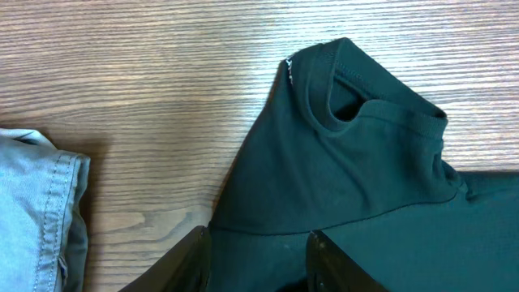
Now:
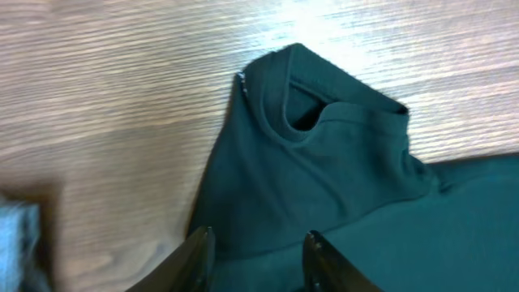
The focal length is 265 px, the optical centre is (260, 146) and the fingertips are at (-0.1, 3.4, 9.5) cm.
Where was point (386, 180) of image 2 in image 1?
[414, 181]
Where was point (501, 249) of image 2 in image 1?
out of view
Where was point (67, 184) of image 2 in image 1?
[112, 146]
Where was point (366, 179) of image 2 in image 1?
[394, 177]
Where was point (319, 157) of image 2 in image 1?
[350, 150]
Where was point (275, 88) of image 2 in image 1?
[320, 78]
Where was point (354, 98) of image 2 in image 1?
[394, 98]
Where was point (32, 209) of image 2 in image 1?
[86, 162]
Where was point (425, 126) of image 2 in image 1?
[459, 134]
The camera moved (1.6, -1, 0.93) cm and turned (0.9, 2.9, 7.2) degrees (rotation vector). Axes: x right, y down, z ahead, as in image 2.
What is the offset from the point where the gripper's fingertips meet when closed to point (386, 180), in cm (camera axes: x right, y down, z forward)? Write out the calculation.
In image 1: (414, 181)
Lens distortion: small
Without the rotation = (414, 181) rotated by (-0.9, -2.9, -7.2) degrees = (400, 166)
Parallax in x = 400 − 386 = 14 px
Pixels from centre = 400 − 260 = 140 px
Depth = (focal length × move right − pixels from centre × move ahead) / parallax = (265 × 1.6 − 140 × 0.93) / 14 = (424 − 130.2) / 14 = 293.8 / 14 = 21.0 cm
Right of the camera = (x − centre x) × depth / focal length = (386 − 260) × 21.0 / 265 = 10.0 cm
Down from the camera = (y − centre y) × depth / focal length = (180 − 146) × 21.0 / 265 = 2.7 cm
Offset = (right, down, depth) − fingertips = (10.0, 2.7, 21.0) − (-0.1, 3.4, 9.5) = (10.1, -0.7, 11.5) cm
Is that point where the fingertips would close? no
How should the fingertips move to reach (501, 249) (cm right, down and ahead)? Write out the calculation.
In image 1: out of view, so can't triangulate
Depth by eye ≈ 22.6 cm
Right of the camera ≈ 20.8 cm
Down from the camera ≈ 8.9 cm
Offset = (right, down, depth) − fingertips = (20.8, 8.9, 22.6) − (-0.1, 3.4, 9.5) = (20.9, 5.5, 13.1) cm
Is that point where the fingertips would close? no
